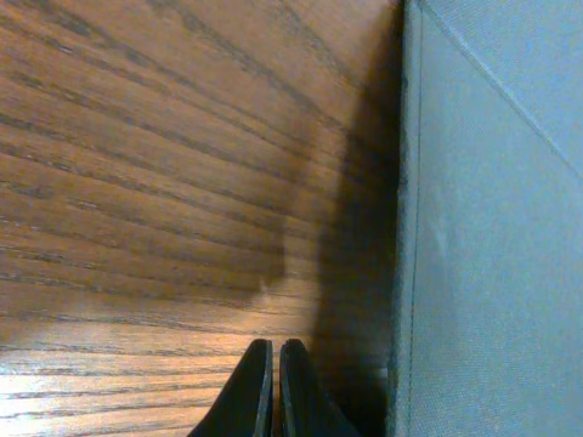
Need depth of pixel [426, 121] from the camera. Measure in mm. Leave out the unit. 112
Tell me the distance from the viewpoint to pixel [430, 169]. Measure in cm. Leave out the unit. 11.4
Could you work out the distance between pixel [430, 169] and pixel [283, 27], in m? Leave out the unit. 0.057
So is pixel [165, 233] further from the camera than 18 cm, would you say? No.
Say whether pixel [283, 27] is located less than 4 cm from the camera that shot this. No.
